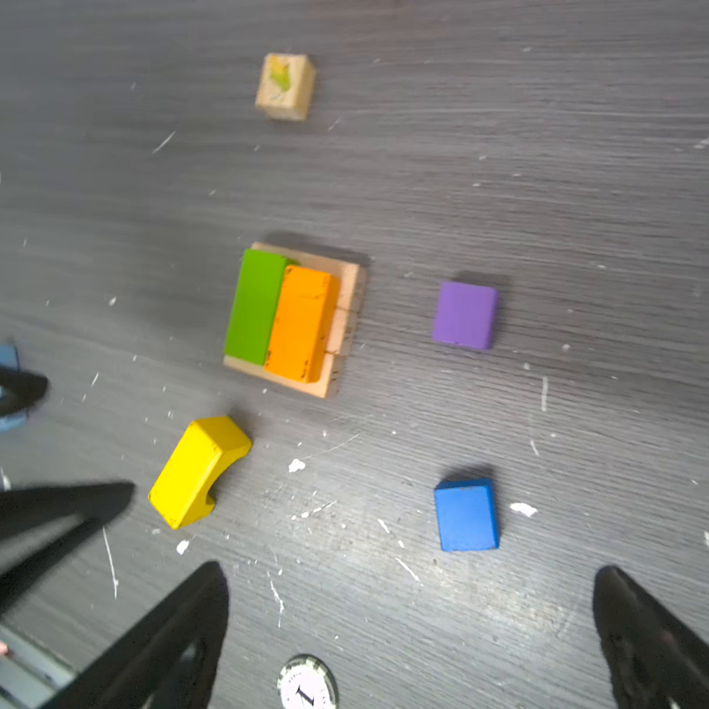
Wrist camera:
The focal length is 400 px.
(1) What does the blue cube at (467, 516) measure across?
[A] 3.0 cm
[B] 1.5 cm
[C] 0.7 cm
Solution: A
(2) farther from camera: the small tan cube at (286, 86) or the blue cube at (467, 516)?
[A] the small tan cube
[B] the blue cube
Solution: A
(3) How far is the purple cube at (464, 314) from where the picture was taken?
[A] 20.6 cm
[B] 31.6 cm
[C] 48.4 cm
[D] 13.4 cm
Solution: A
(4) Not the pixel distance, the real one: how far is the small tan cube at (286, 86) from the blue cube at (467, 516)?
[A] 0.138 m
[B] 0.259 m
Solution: B
